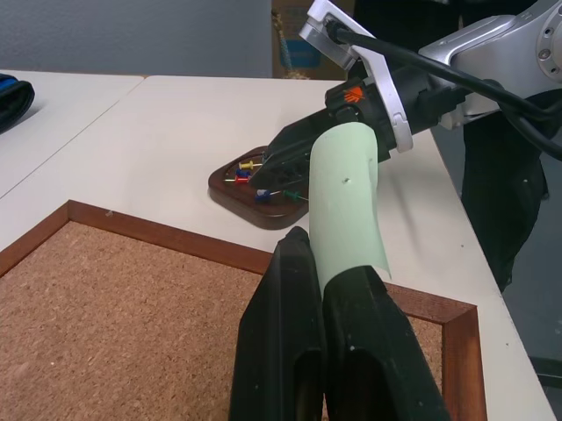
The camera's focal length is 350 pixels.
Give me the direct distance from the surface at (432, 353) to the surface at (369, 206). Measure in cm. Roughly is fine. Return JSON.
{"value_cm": 13}
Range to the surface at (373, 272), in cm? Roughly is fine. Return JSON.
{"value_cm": 7}
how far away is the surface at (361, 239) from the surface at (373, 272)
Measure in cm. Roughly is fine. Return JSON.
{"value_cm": 1}
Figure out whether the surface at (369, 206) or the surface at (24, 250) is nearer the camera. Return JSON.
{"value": "surface at (369, 206)"}
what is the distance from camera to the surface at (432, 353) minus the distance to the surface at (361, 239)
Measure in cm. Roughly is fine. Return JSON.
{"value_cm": 10}
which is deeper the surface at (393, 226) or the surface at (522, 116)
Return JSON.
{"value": "surface at (393, 226)"}
